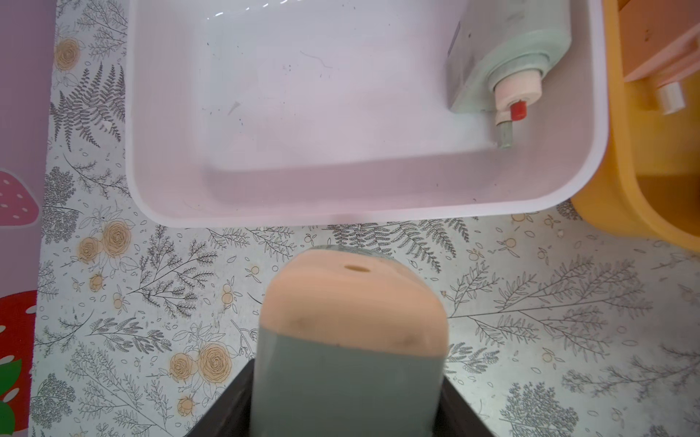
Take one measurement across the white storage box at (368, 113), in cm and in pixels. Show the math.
True span ≈ 35.7 cm
Edge pixels: (126, 113), (608, 113)
Span in the image = 608 − 126 = 482 px
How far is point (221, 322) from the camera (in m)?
0.263
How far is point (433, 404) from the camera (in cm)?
6.5
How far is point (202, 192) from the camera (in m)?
0.272
